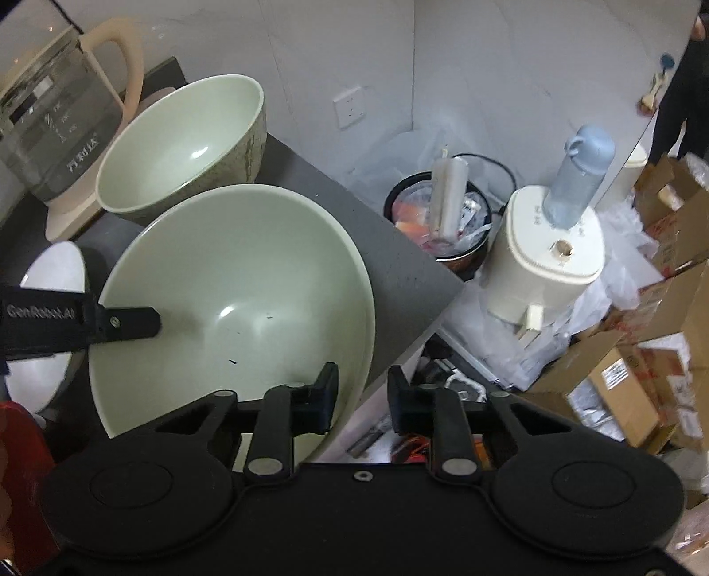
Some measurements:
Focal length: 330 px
distance the cream appliance at column 550, row 262 to the spot at pixel column 333, row 29 (millimeters)	581
distance from camera to the spot at pixel column 640, row 371 (millimeters)	415
camera-to-spot at pixel column 517, row 196 distance (millimeters)	497
farther-by the blue bottle at column 576, row 177 vs the spot at pixel column 331, row 326 (millimeters)	196
the dark counter at column 399, row 262 z-depth (millimeters)	199
pixel of the bin	column 463, row 262
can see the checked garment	nope
